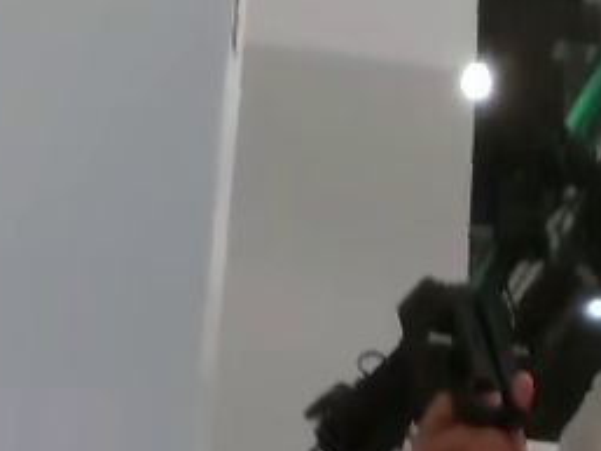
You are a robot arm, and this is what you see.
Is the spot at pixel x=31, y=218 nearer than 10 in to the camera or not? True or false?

false

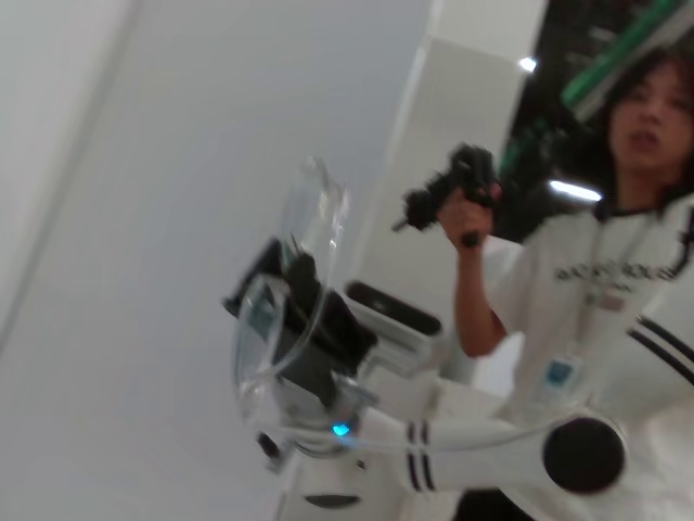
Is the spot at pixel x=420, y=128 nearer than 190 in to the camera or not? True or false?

true

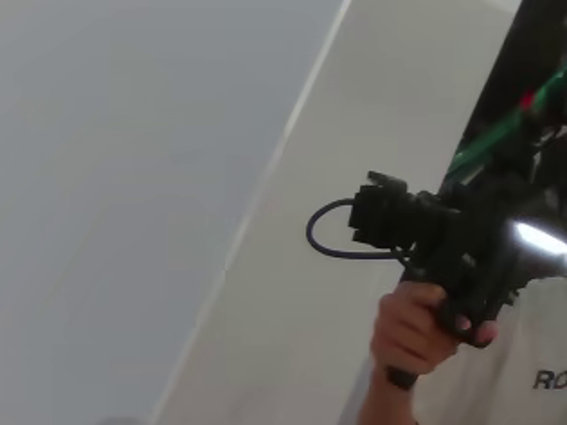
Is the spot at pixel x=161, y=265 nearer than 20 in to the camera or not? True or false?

false

